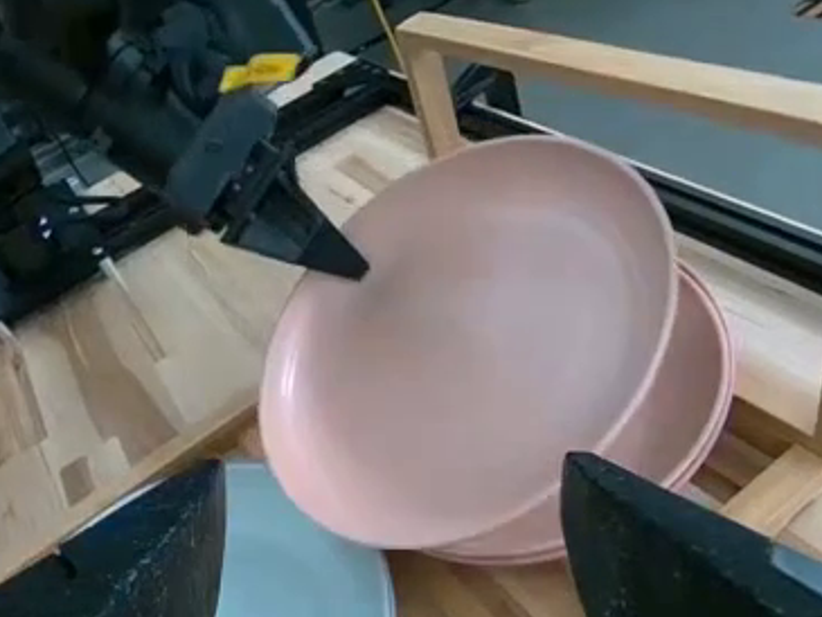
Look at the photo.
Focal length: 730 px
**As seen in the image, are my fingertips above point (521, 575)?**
yes

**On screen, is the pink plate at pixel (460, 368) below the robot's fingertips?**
no

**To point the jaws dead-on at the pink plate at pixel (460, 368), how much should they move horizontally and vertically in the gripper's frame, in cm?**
right: 5.1 / down: 6.6

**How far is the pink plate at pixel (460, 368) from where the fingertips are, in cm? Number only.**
23.6

